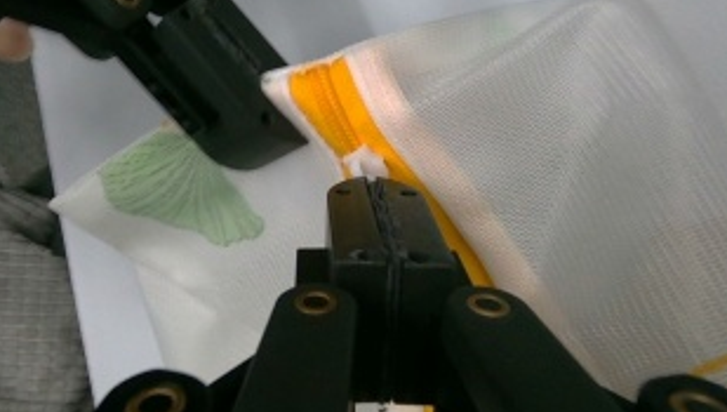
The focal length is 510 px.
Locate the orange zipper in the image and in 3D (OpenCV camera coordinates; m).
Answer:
(328, 100), at (-0.009, -0.028, 0.132)

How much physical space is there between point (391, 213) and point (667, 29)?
0.503 ft

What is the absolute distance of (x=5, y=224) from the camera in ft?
0.796

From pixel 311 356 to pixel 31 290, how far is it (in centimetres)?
23.5

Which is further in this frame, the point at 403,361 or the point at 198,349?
the point at 198,349

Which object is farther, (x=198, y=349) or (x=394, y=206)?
(x=198, y=349)

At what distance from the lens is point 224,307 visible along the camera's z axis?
18.1 centimetres

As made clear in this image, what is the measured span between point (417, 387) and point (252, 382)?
3.4 centimetres

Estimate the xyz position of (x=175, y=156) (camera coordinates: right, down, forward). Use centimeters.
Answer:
(-6.3, -1.6, 16.5)

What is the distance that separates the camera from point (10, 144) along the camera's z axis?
40.20 inches

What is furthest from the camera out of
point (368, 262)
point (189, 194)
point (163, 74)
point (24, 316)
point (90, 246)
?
point (24, 316)

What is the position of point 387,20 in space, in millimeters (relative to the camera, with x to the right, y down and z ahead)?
(10, -77, 210)

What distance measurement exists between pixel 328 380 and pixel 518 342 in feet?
0.079

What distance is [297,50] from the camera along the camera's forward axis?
21.1 centimetres

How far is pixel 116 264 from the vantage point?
7.68 inches

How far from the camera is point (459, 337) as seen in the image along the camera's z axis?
68 millimetres

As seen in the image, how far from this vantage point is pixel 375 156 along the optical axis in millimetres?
135

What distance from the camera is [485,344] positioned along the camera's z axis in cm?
6.5
